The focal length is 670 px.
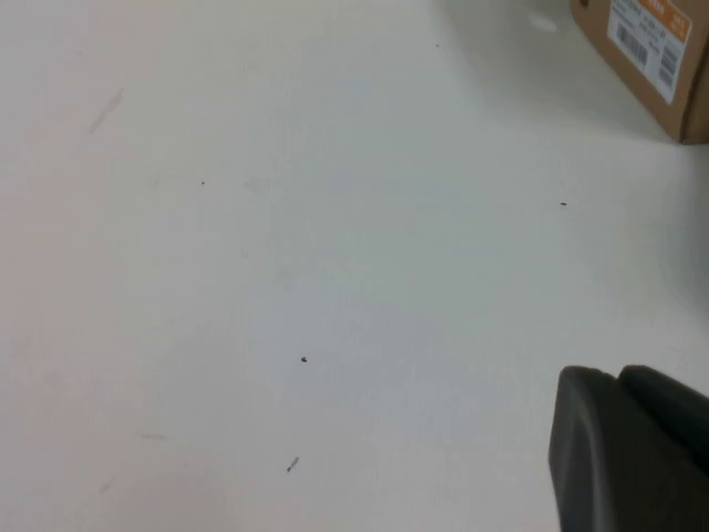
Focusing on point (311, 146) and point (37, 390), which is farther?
point (311, 146)

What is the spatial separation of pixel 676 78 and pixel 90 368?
347mm

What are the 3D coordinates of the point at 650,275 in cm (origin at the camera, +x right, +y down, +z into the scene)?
(13.8, 0.0, 30.9)

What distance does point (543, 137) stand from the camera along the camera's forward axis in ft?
1.324

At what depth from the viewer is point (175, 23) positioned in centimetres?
58.5

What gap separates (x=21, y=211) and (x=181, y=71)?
17.9 centimetres

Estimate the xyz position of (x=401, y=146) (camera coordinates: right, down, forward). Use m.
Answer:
(0.032, -0.079, 0.411)

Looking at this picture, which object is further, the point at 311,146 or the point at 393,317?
the point at 311,146

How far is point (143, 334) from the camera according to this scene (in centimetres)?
31.0

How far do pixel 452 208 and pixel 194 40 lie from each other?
312 mm

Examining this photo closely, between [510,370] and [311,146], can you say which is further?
[311,146]

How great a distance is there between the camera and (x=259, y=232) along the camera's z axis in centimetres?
35.9

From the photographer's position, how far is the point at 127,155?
43.1cm

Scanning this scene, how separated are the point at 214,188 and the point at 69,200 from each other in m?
0.087

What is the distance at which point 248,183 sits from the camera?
1.297 ft

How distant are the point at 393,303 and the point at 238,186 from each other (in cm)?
13.6

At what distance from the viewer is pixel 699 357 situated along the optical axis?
272 mm

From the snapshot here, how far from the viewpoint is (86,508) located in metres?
0.246

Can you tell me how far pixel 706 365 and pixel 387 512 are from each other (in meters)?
0.142

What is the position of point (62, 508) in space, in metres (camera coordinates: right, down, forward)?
(-0.105, 0.085, 0.247)

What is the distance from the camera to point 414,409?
0.868 feet
